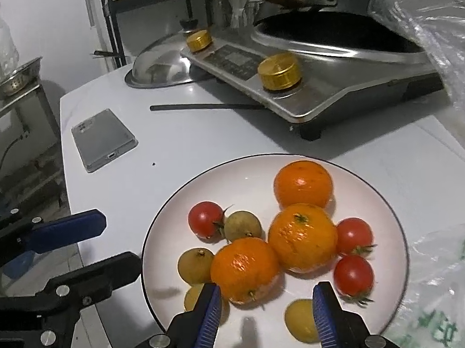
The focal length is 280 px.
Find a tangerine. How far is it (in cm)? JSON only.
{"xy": [244, 270], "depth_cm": 15.0}
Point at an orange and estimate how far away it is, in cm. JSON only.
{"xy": [302, 235], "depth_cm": 16.3}
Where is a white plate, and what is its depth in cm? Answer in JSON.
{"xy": [254, 343], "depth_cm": 15.6}
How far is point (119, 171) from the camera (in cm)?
29.2
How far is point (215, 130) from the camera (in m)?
0.330
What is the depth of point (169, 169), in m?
0.285
